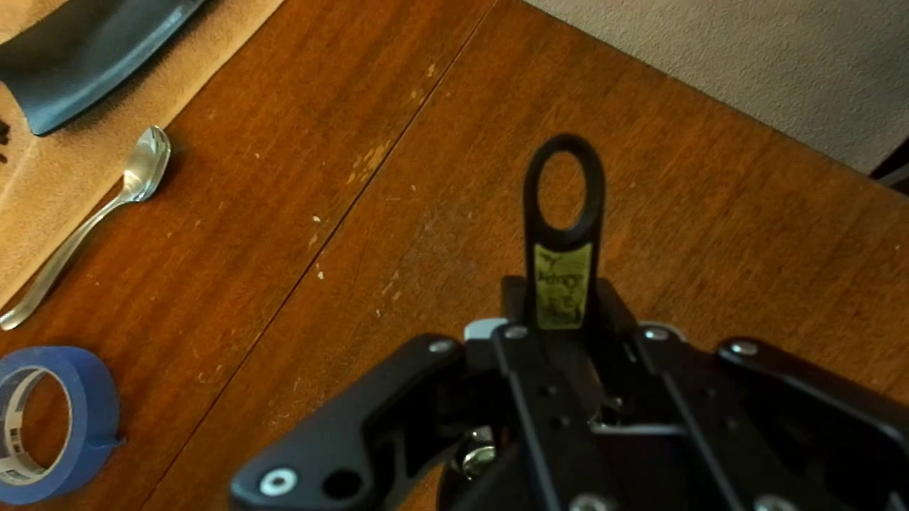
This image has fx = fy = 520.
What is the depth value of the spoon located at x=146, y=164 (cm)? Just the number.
38.3
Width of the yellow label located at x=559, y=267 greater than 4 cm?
no
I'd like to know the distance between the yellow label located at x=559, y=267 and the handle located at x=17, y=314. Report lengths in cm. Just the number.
45.8
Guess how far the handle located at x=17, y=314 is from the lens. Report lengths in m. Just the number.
0.409
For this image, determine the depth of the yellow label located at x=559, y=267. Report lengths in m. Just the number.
0.149
